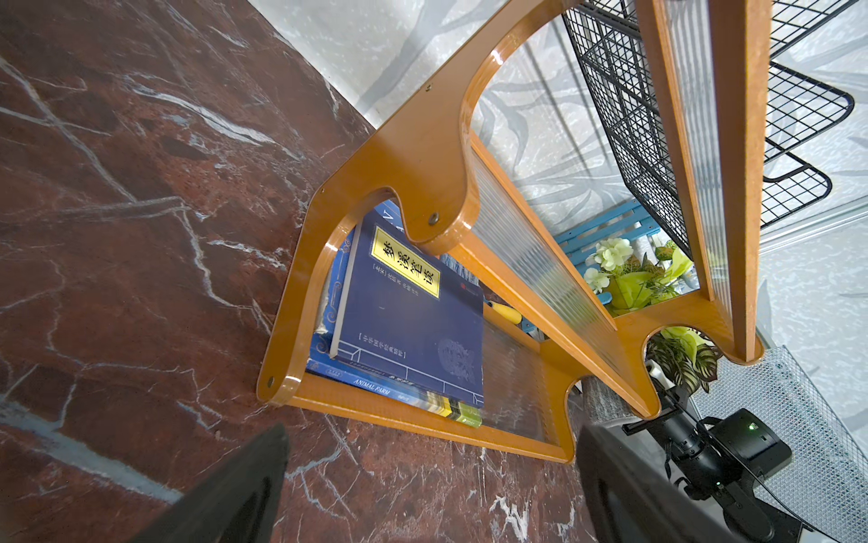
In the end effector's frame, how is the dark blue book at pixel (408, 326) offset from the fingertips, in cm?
left: 2.1, down: 7.5, forward: 15.5
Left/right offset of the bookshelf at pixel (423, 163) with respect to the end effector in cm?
left: 0.5
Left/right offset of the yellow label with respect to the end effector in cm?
left: 3.8
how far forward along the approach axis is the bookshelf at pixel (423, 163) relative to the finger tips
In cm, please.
11.6
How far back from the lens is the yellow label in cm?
28.0
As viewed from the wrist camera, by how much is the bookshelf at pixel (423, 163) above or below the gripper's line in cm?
up: 6.1
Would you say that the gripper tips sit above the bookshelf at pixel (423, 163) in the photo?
no
